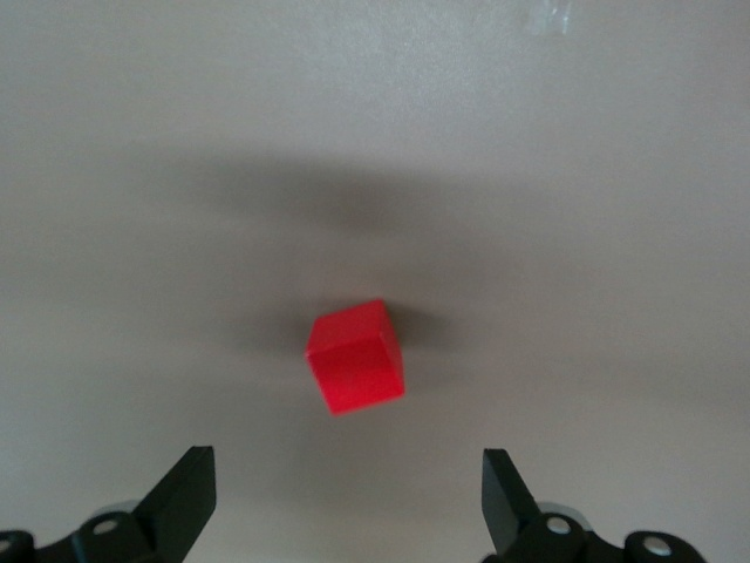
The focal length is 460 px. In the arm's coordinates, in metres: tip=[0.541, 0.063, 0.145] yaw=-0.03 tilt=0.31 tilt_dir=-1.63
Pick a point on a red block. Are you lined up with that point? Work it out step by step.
Red block: at (353, 352)
Going straight down, the gripper lands at: (364, 289)
Error right in the picture ~ -0.005 m
Error up in the picture ~ -0.019 m
Picture right, in the arm's axes = (cos(yaw), sin(yaw)) = (cos(-0.03), sin(-0.03)) = (1.000, -0.030)
Picture up, in the arm's axes = (-sin(yaw), cos(yaw)) = (0.030, 1.000)
Move = error right * picture right + error up * picture up = -0.005 * (1.000, -0.030) + (-0.019) * (0.030, 1.000) = (-0.006, -0.019) m
Goal = tip + move = (0.541, 0.063) + (-0.006, -0.019) = (0.535, 0.044) m
Distance to move = sqrt((-0.006)**2 + (-0.019)**2) = 0.01992 m
Lined up (within 0.02 m)? 0.01992 < 0.02, so yes
